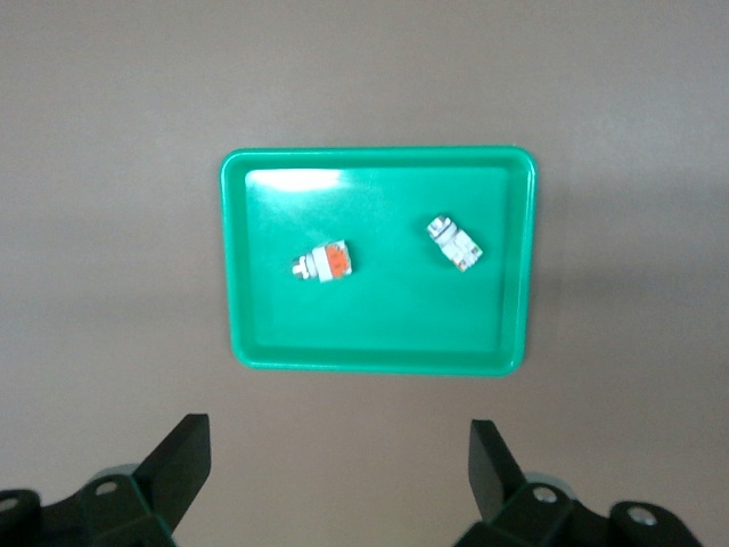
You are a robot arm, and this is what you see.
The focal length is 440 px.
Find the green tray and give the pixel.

[376, 343]

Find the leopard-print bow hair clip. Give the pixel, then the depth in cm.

This image doesn't seem to have a leopard-print bow hair clip in it.

